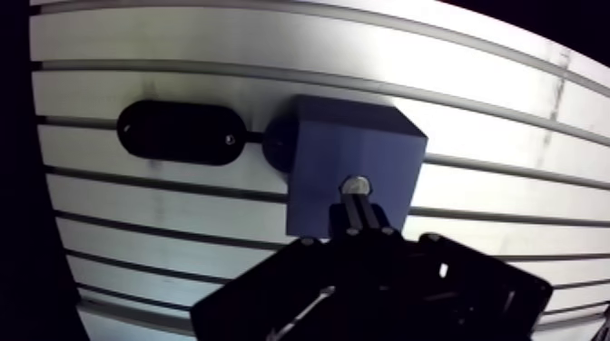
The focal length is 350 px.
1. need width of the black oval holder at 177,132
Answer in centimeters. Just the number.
4.4
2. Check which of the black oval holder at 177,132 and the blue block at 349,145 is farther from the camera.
black oval holder
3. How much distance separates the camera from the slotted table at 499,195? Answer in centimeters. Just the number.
28.1
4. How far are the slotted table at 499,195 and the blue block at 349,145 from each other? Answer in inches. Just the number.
7.4
